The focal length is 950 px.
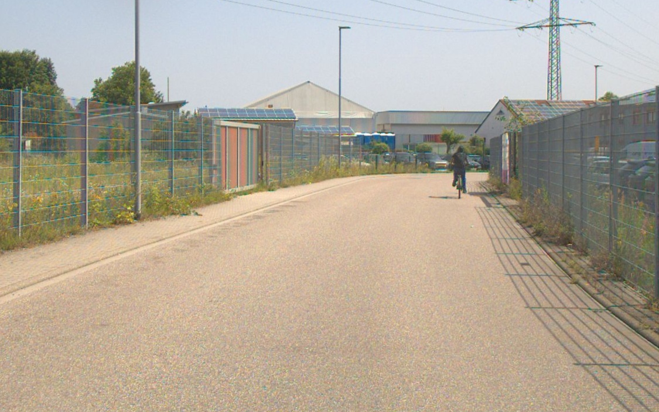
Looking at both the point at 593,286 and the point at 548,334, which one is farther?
the point at 593,286

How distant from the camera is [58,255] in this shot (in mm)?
12189

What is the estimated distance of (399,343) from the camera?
7.55 metres

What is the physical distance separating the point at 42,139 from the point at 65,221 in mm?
2100

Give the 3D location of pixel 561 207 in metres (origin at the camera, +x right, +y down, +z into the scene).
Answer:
(4.10, 0.01, 16.97)

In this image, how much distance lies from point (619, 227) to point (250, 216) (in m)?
9.63

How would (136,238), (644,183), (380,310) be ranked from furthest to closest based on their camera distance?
(136,238), (644,183), (380,310)

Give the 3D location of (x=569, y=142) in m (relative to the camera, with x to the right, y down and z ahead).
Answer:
(4.16, -1.05, 16.58)

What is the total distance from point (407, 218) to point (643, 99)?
10.3m

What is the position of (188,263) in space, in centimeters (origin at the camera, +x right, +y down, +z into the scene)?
(-179, 69, 1200)

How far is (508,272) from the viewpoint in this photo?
1205 cm

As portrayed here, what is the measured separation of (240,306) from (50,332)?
195cm

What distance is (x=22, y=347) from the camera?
7046 millimetres

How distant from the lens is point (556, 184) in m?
18.5

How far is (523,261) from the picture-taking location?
13.3 m

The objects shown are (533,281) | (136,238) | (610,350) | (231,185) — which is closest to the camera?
(610,350)

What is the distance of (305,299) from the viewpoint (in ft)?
31.3

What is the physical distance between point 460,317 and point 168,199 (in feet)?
38.4

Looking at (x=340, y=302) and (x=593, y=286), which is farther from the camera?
(x=593, y=286)

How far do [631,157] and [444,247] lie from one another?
4.21m

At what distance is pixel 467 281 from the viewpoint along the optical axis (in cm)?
1118

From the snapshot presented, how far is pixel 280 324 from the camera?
8.21m

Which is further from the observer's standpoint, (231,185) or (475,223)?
(231,185)
